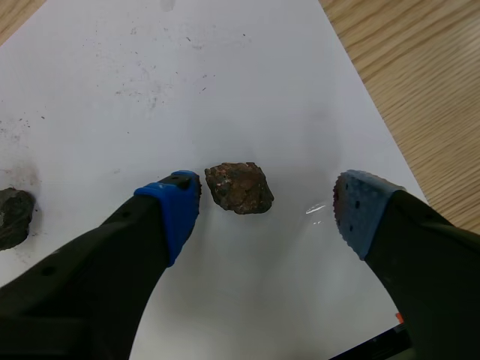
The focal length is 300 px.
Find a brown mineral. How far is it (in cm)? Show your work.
Pixel: (240, 187)
Edges: (210, 189), (268, 187)
Apparent size = √((268 - 210)² + (189 - 187)²) = 58 px
Actual size ≈ 2.2 cm
Distance from the camera = focal length × actual size / apparent size = 300 × 2.2 / 58 = 11.4 cm
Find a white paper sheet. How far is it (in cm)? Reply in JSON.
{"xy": [226, 68], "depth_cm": 10.6}
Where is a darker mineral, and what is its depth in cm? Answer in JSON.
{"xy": [11, 217], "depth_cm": 11.7}
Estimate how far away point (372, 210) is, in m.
0.10
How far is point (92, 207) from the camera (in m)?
0.13
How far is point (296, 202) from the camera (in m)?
0.13
